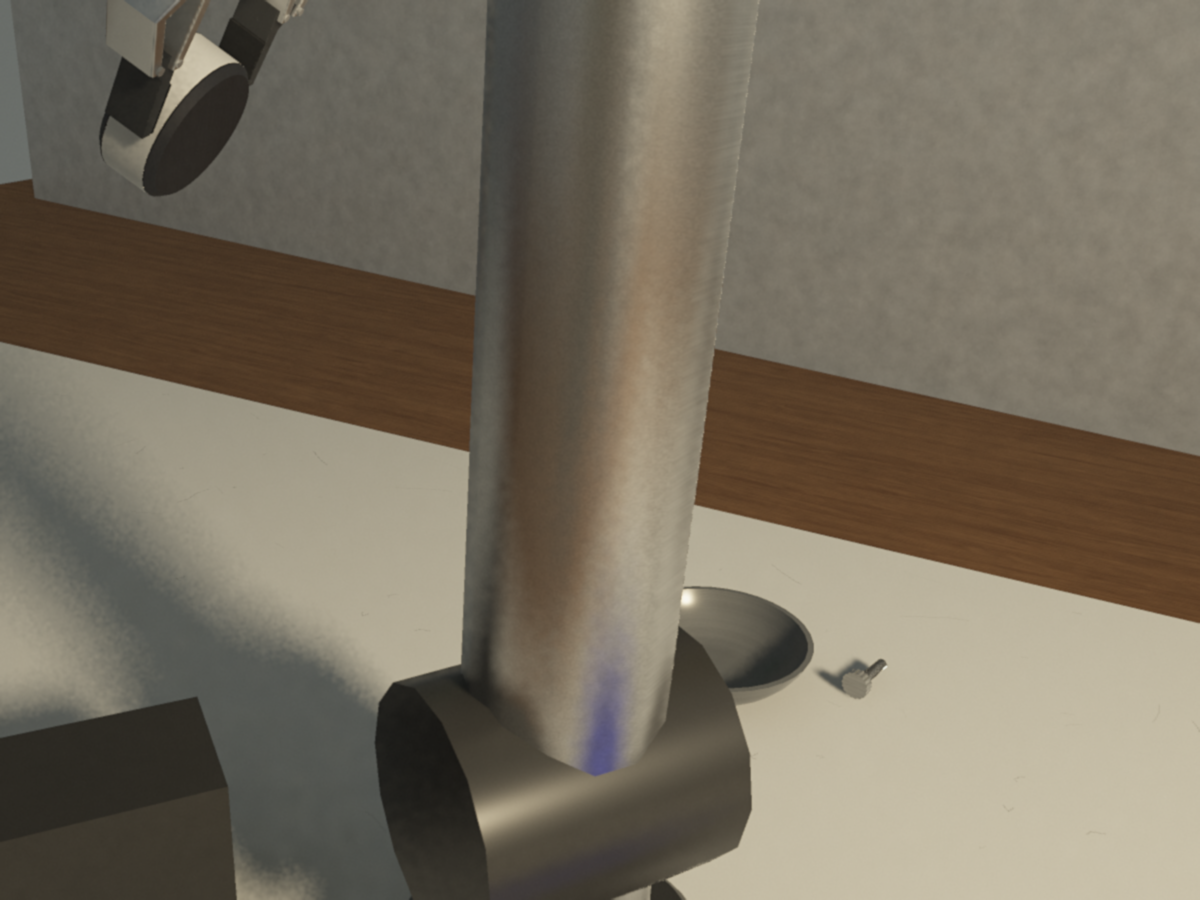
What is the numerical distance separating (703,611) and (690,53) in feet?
1.405

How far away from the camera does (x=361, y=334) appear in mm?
3613

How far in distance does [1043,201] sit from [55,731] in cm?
303.2

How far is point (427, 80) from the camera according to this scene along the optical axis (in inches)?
153.97

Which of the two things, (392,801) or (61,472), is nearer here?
(392,801)

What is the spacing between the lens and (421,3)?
3.833m

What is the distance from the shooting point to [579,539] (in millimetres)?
307

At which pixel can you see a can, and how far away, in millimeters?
(182, 123), 611 millimeters

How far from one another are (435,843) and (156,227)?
15.764ft

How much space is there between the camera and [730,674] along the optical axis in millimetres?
615

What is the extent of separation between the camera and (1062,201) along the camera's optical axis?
303.8cm

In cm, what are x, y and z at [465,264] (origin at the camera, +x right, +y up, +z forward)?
(-45.1, 62.2, 405.9)

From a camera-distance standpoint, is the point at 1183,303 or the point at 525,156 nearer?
the point at 525,156

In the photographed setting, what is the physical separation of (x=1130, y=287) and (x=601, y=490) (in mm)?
3049

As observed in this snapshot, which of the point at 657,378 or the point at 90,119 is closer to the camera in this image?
the point at 657,378

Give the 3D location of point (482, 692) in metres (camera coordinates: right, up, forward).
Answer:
(-0.033, -0.068, 0.341)

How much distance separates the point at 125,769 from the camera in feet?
1.341

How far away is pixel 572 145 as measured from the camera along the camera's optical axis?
10.51 inches
